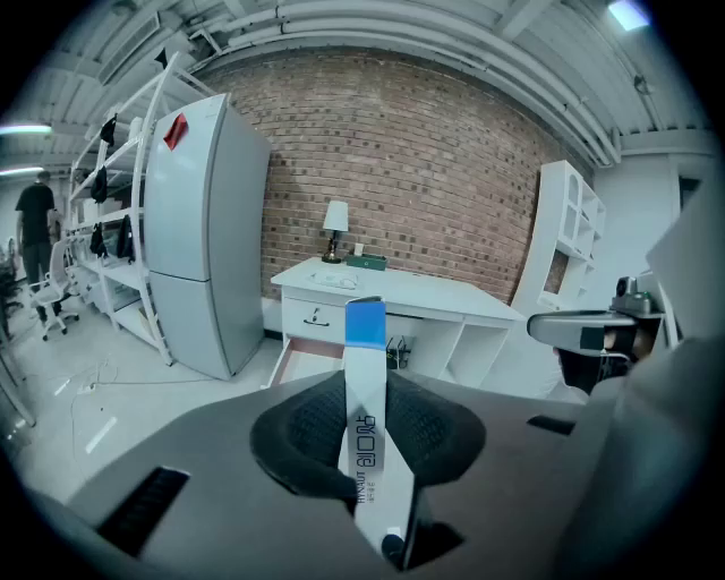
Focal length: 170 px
Input: Judge whether the open drawer at [296, 364] lies more than 50 centimetres away from the camera. Reply YES or NO.
Output: YES.
Input: Now find how far the open drawer at [296, 364] is from the surface at [484, 283]. Use cm. Don't use digits.
Output: One hundred fifty-eight centimetres.
Input: depth of the surface at [438, 207]
Use cm. Don't use digits.
Output: One hundred fourteen centimetres.
Input: Estimate how far from the lens the surface at [482, 190] is. Use cm. Don't use digits.
Output: One hundred eight centimetres.
Input: As seen in the photo, which lies farther from the camera: the surface at [373, 404] or the surface at [484, 283]?
Output: The surface at [484, 283].
Input: Guess how far the surface at [409, 199] is from the lens. Use cm. Don't use digits.
Output: One hundred twelve centimetres.
Input: How far from the camera would you say the surface at [378, 185] is in cm? Don't use digits.
Output: One hundred nine centimetres.
